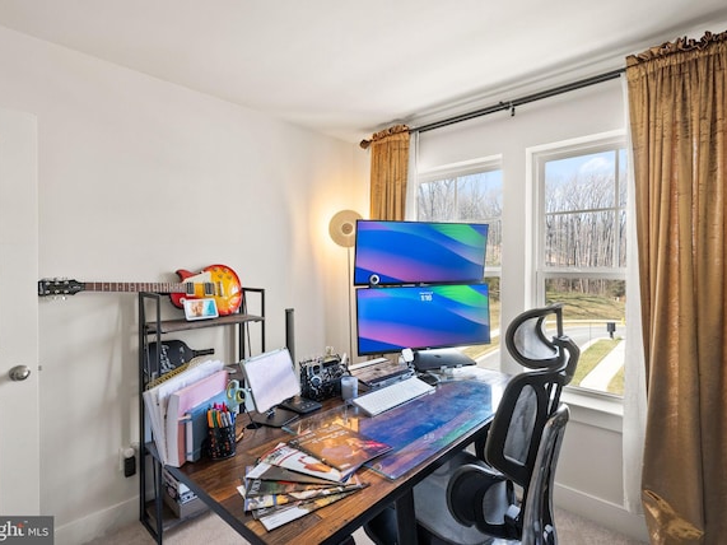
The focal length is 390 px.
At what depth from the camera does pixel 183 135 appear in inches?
91.6

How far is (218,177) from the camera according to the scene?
2.47 meters

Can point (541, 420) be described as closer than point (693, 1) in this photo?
Yes

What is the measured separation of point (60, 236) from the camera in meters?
1.91

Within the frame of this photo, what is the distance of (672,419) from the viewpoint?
168cm

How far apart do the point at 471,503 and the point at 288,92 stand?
7.57 ft

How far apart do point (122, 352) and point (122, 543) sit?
95 centimetres

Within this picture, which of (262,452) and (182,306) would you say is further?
(182,306)

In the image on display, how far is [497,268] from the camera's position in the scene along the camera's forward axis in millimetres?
2622

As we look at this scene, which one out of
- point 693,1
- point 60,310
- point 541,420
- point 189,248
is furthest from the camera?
point 189,248

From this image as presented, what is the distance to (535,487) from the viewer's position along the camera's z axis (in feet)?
3.58

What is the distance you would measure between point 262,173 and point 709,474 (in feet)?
9.38

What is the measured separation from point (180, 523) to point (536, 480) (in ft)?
6.31

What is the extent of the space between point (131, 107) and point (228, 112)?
1.85 feet

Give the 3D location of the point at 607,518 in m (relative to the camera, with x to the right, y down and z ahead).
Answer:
(1.27, 1.28, 1.98)

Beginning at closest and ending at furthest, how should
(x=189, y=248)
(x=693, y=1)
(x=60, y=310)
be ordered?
(x=693, y=1)
(x=60, y=310)
(x=189, y=248)

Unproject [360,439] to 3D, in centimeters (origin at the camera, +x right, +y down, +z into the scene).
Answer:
(-1, 57, 134)

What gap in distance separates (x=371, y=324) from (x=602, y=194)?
151cm

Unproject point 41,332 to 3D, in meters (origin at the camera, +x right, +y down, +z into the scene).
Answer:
(-1.51, 0.28, 1.87)

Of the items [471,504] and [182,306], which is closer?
[471,504]

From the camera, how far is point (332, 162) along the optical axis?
317 centimetres

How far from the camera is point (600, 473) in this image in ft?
6.65

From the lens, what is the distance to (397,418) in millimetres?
1547
